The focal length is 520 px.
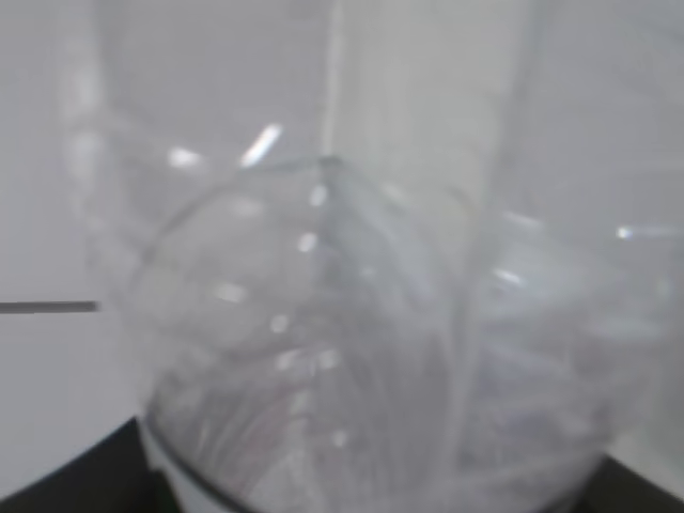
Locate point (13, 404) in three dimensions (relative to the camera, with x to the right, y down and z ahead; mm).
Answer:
(-206, 101, 328)

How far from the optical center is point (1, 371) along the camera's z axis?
1.083 ft

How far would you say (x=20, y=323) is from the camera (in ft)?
1.105

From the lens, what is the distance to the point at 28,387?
0.331 meters

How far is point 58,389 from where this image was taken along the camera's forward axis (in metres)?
0.333

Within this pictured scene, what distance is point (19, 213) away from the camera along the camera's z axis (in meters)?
0.343

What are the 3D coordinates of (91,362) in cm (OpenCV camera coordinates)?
(-16.2, 7.7, 33.6)

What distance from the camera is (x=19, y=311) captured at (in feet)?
1.106

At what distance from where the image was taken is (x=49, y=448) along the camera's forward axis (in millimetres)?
326

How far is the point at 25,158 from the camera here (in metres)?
0.348

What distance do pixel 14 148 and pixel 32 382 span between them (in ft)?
0.498

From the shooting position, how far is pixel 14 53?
35.4 centimetres

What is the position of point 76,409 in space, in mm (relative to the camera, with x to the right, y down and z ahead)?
(-169, 105, 332)
